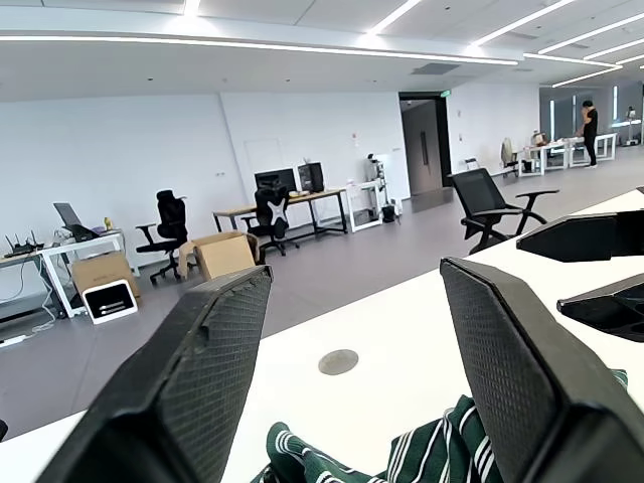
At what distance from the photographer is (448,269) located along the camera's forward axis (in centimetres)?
9.6

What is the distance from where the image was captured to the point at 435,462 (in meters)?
0.229

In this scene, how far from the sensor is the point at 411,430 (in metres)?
0.262

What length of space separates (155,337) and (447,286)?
0.265 feet

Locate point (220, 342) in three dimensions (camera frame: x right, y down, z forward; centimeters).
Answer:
(-2.6, 1.9, 6.8)

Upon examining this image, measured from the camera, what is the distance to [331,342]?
0.460 meters

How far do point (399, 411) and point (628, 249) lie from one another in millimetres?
231

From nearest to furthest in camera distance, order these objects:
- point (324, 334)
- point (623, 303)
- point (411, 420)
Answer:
1. point (623, 303)
2. point (411, 420)
3. point (324, 334)

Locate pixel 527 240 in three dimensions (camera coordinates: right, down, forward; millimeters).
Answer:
(120, -11, 192)

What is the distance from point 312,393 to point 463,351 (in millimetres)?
305

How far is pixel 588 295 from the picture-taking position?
0.495ft

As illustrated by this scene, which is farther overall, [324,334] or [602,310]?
[324,334]

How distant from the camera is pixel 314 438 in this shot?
0.949ft

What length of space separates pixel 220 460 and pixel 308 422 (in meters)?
0.276

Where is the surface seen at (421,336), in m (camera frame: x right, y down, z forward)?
(0.122, 0.113, 0.437)

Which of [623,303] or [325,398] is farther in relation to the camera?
[325,398]

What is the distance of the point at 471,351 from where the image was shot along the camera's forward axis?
0.081m

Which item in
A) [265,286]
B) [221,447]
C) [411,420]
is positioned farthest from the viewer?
[411,420]

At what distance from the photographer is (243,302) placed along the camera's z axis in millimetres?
81

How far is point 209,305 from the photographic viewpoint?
0.225 feet

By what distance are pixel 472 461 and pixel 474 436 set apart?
18 mm

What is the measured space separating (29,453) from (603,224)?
56.9cm

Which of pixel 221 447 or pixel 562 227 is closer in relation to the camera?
pixel 221 447
